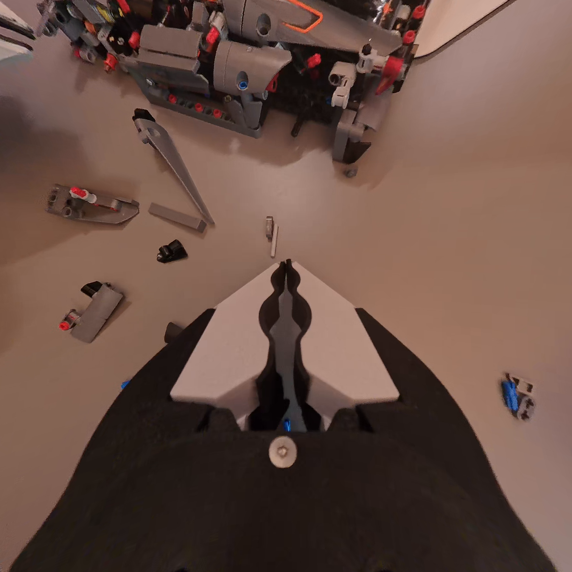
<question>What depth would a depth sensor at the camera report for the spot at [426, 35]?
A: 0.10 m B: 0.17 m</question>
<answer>B: 0.17 m</answer>
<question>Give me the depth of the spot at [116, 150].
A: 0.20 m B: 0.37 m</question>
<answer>A: 0.20 m</answer>
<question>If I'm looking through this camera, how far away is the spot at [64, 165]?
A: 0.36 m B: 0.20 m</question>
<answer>B: 0.20 m</answer>
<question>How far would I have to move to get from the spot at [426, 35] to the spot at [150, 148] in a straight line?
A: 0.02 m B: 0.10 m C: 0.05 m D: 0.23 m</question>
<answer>D: 0.23 m</answer>
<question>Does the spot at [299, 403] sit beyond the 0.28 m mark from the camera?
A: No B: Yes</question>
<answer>A: No</answer>
